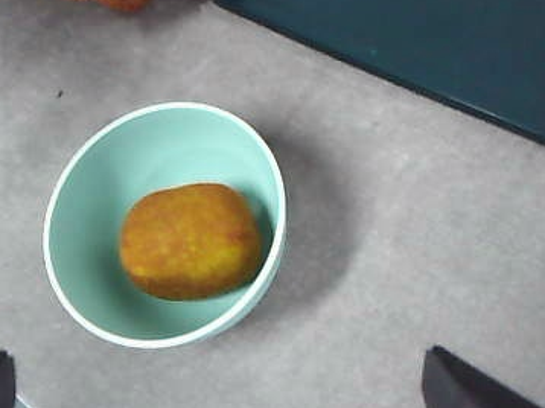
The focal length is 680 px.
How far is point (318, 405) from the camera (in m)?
0.32
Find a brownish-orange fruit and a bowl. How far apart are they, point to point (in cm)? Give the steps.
Brownish-orange fruit: pixel (188, 239), depth ~ 32.4 cm
Bowl: pixel (162, 146), depth ~ 36.7 cm
Difference in the image plane ~ 5.0 cm
Depth difference = 36.7 - 32.4 = 4.3 cm
Distance = sqrt(difference in the image plane**2 + depth difference**2) = sqrt(5.0**2 + 4.3**2) = 6.6 cm
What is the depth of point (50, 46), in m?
0.45
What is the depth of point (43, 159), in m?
0.42
